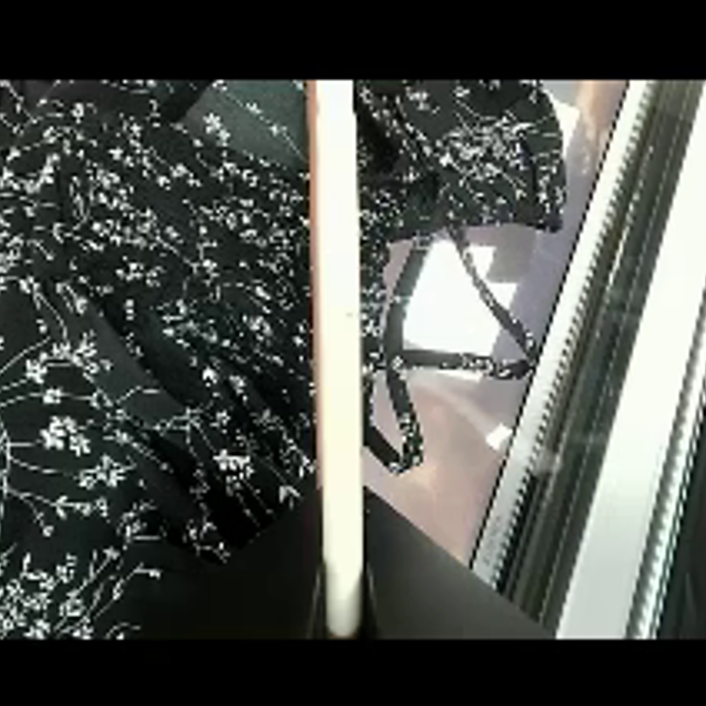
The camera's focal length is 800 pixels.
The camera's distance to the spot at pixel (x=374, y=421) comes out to 34.6 cm.
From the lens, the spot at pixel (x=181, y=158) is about 35.1 cm away.
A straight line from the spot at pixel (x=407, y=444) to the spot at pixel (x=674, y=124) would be 25.1 cm long.
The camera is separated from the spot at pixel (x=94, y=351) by 28.9 cm.
